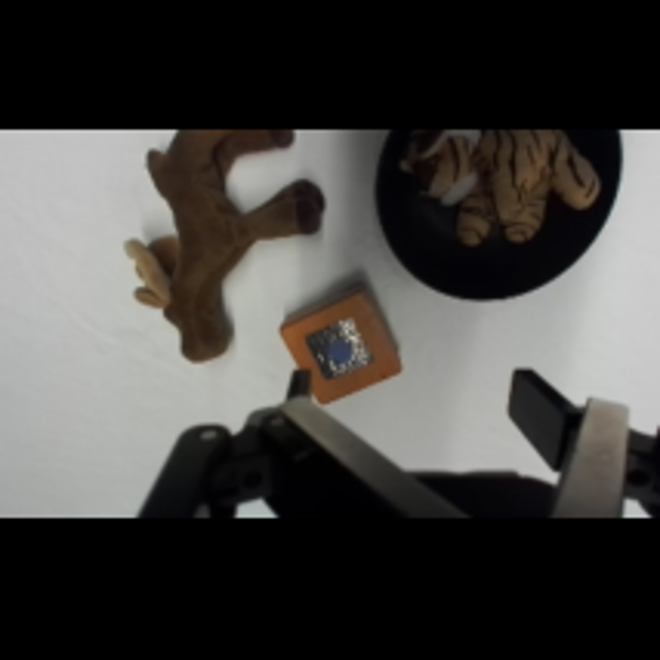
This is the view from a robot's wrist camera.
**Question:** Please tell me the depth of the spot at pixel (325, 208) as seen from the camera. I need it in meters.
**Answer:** about 0.351 meters

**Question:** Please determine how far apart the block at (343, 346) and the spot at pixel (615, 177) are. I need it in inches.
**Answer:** about 10.0 inches

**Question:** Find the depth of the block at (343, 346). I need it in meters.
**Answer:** about 0.355 meters

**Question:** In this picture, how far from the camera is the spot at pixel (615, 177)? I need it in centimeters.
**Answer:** about 27.9 centimeters

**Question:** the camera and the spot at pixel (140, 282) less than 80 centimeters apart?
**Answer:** yep

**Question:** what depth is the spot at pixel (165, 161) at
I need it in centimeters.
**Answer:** about 32.2 centimeters

